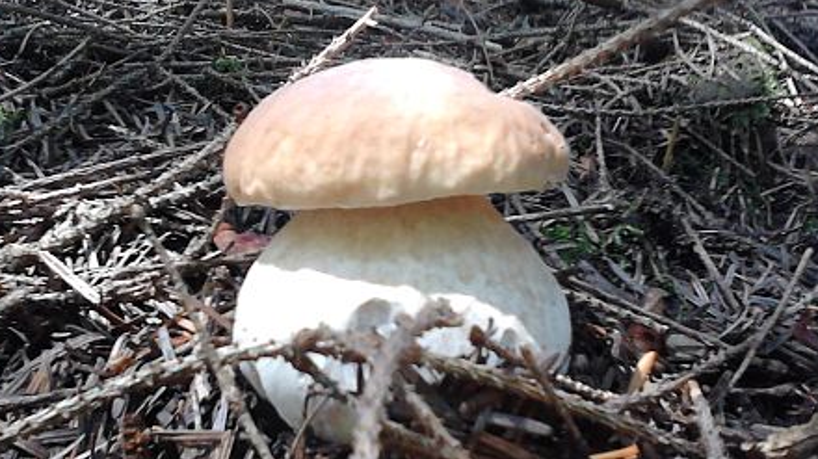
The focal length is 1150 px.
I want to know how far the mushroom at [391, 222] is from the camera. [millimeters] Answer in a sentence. The distance between the lens and the mushroom at [391, 222] is 280 millimeters.
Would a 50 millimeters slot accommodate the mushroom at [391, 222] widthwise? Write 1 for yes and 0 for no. 0
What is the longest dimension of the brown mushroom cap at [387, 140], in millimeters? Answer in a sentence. The longest visible dimension of the brown mushroom cap at [387, 140] is 75 millimeters.
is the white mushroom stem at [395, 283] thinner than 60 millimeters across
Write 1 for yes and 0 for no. 0
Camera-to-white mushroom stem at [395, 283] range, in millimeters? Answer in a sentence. Seen from the camera, the white mushroom stem at [395, 283] lies at a depth of 271 millimeters.
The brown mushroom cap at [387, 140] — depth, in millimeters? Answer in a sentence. The z-distance from the camera to the brown mushroom cap at [387, 140] is 253 millimeters.
